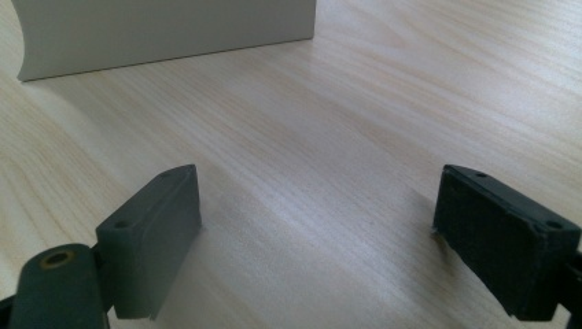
Relative to the camera, the point at (393, 143) sits at a depth of 0.126m.
The photo places the point at (168, 243) at a depth of 0.073m.
The distance between the lens and the point at (445, 155) is 0.123m.
Straight-line distance, the point at (137, 162) to the point at (393, 143): 0.106m.
